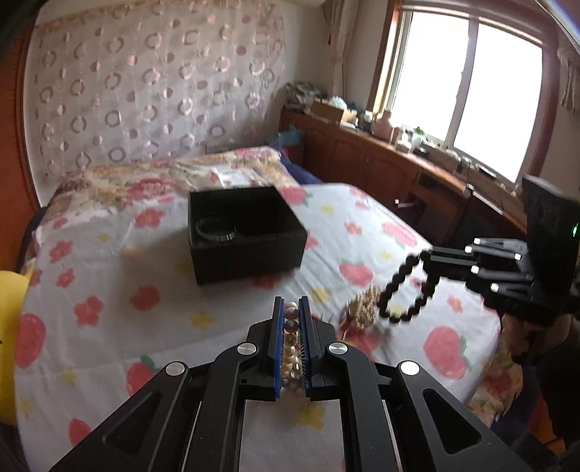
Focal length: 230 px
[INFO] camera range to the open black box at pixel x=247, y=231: 32.2 centimeters
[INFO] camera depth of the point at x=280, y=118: 211.7 centimeters
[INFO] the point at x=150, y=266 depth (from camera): 24.7 centimeters
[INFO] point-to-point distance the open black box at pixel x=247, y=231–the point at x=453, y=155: 160.4 centimeters
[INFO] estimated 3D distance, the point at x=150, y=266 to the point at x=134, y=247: 5.2 centimeters
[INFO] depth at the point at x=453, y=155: 123.6 centimeters
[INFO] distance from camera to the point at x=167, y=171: 108.9 centimeters
